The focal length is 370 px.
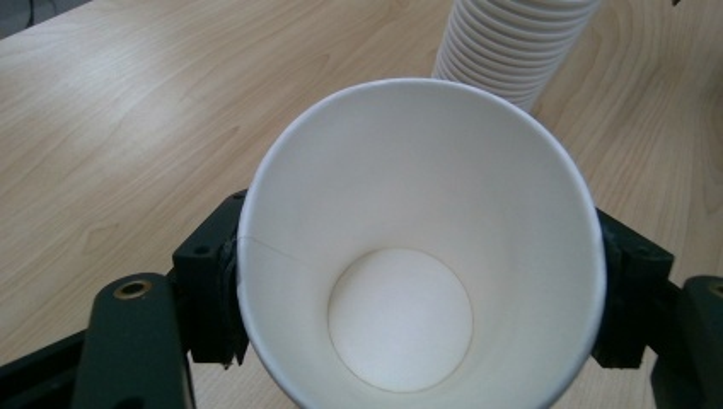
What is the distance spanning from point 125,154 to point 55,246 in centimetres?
6.4

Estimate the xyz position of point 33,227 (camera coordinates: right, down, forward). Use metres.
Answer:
(-0.174, 0.012, 0.195)

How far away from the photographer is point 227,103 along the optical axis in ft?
0.83

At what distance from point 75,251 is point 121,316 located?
0.17 meters

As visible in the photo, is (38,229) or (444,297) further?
(38,229)

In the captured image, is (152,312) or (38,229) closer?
(152,312)

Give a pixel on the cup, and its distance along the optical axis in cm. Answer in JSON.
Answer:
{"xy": [422, 247], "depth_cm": 12.9}

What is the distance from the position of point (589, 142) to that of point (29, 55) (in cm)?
40.4

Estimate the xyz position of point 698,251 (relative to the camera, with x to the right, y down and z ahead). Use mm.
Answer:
(207, 29, 226)

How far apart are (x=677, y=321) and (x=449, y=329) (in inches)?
2.39

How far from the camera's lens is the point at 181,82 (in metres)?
0.26

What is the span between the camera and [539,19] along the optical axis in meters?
0.18

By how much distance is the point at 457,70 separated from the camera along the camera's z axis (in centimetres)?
22.3

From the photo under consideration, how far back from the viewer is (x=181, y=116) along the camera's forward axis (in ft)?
0.80

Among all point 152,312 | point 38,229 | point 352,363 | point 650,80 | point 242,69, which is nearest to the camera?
point 152,312

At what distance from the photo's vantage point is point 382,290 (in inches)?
4.99

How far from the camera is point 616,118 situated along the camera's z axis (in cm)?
28.3

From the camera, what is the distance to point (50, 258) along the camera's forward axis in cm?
18.7
